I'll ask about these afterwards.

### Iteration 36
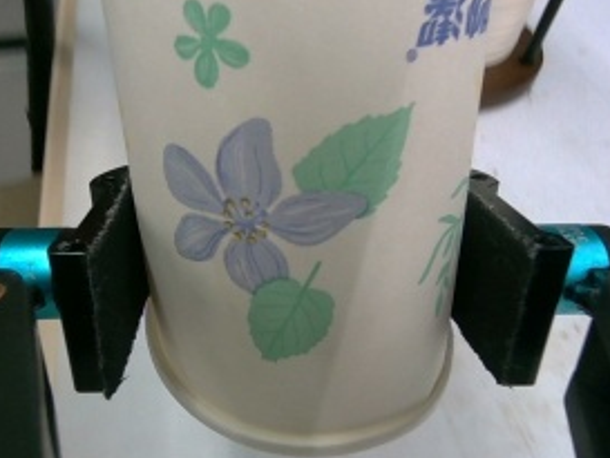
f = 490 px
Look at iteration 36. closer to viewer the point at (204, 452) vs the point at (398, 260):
The point at (398, 260).
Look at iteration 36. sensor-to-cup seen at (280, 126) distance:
65 millimetres.

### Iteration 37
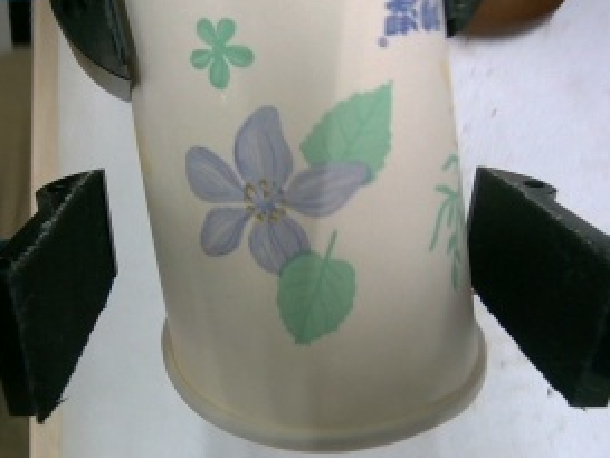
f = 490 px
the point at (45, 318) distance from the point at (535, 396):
200 millimetres.
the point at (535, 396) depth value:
212 millimetres.
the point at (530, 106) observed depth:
259 millimetres.
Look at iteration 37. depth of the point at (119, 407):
185 millimetres.
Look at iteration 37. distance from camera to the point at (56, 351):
79 millimetres.
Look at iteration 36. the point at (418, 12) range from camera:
62 millimetres.
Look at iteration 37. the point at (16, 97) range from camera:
324 millimetres.
